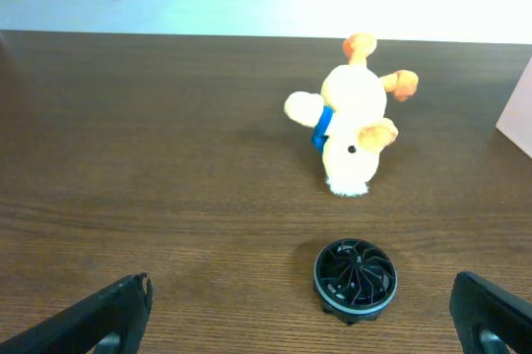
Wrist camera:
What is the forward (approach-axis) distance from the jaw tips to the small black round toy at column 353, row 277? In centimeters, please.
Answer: Roughly 7.8 cm.
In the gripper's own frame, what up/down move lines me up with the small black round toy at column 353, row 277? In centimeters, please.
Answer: Go 6.9 cm down.
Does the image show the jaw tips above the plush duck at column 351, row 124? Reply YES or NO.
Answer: NO.
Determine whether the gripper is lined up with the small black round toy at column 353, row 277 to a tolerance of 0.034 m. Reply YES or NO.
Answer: NO.
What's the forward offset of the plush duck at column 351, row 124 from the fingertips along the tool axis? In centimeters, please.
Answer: 19.2 cm from the fingertips.
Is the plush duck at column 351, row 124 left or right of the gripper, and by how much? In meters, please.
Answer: Best guess: 0.041 m right.
